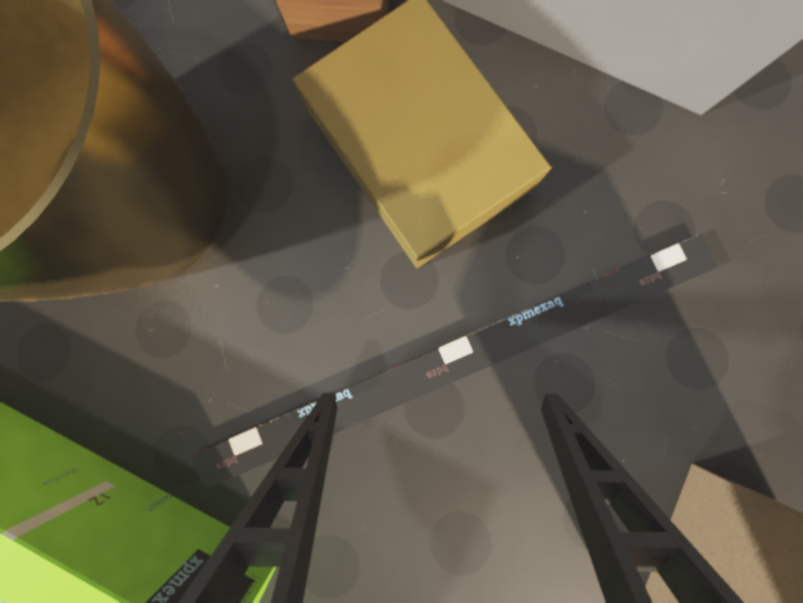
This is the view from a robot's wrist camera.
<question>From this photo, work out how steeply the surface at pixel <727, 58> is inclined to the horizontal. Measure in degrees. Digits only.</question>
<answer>90</answer>
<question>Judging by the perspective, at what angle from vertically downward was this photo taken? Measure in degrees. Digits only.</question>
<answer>5</answer>
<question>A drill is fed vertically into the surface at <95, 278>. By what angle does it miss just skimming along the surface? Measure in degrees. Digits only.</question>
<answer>6</answer>
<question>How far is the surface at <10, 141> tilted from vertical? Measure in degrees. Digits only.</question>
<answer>13</answer>
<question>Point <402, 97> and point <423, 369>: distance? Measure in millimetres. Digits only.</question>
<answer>114</answer>
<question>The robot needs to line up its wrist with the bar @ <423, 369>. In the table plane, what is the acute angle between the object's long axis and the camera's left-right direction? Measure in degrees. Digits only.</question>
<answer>23</answer>
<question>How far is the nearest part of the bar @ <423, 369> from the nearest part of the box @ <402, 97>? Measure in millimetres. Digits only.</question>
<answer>37</answer>
